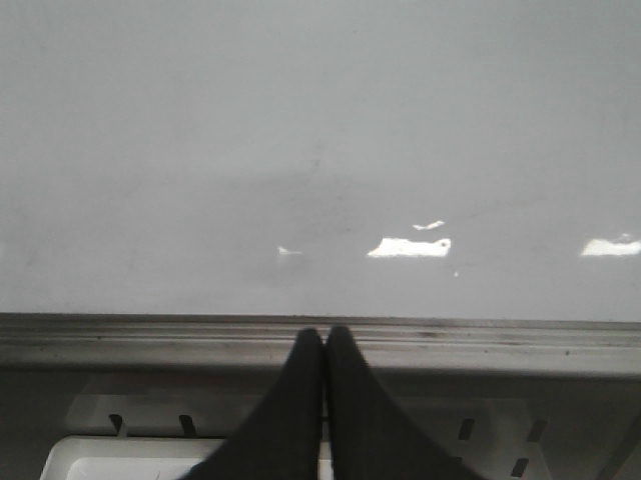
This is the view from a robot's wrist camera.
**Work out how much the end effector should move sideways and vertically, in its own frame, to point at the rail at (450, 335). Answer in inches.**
In the tool frame, pointing the fingers straight at the rail at (450, 335) calls for a shift of 1.8 in to the right and 1.0 in down.

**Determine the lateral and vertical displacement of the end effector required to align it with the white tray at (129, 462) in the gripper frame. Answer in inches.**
Shift 4.5 in to the left and 6.4 in down.

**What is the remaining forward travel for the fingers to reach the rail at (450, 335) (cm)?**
The rail at (450, 335) is 5.1 cm ahead.

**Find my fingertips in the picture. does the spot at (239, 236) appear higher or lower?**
The spot at (239, 236) is higher in the picture.

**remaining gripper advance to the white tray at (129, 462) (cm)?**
Estimated 12.9 cm.

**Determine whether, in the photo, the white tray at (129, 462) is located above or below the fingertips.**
In the photo, the white tray at (129, 462) is below the fingertips.

